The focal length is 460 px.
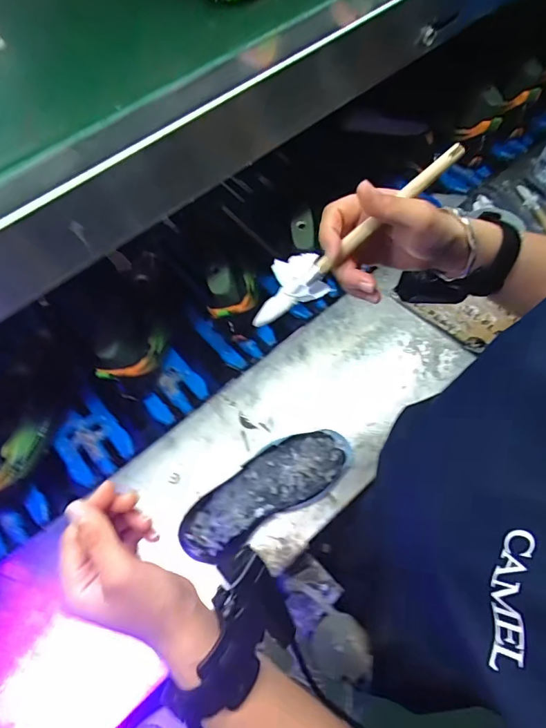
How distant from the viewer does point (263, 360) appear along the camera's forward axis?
70.6 cm

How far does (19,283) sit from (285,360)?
16.10 inches

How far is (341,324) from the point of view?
73.8 cm

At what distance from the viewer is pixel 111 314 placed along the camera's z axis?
62.4 cm

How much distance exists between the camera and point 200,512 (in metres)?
0.578

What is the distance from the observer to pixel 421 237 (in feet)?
1.101

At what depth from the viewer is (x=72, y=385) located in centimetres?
73.3

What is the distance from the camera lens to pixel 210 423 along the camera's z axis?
664mm

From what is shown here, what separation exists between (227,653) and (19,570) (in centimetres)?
42.4

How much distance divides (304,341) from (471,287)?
1.119ft

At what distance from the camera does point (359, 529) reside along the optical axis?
52.6 centimetres

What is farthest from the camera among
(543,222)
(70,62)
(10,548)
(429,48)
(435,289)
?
(543,222)

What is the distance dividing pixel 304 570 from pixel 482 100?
2.923 feet

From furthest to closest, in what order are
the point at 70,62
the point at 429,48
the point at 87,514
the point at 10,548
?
1. the point at 70,62
2. the point at 10,548
3. the point at 429,48
4. the point at 87,514

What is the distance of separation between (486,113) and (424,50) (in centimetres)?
46.8

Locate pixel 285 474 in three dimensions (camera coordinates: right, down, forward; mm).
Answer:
(17, 147, 611)

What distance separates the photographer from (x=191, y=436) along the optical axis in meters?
0.653

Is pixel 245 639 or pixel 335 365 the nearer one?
pixel 245 639

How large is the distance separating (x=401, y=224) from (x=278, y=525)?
0.418 meters

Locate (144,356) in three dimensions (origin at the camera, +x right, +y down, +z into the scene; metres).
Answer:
(-0.187, -0.011, 0.665)

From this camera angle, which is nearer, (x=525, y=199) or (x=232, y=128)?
(x=232, y=128)

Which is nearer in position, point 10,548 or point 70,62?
point 10,548

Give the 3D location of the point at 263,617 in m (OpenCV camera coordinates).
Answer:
(-0.006, 0.173, 0.314)
